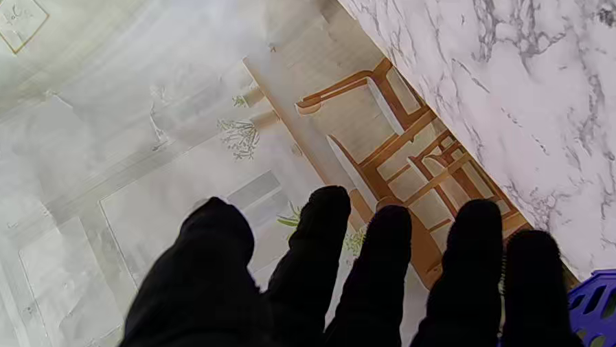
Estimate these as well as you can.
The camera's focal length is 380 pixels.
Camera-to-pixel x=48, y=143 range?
~76.2 centimeters
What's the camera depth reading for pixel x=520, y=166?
~33.8 centimeters
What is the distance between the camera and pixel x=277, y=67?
~74.1 centimeters
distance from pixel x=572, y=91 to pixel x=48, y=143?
~85.6 centimeters
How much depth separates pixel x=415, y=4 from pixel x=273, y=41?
~39.5 centimeters
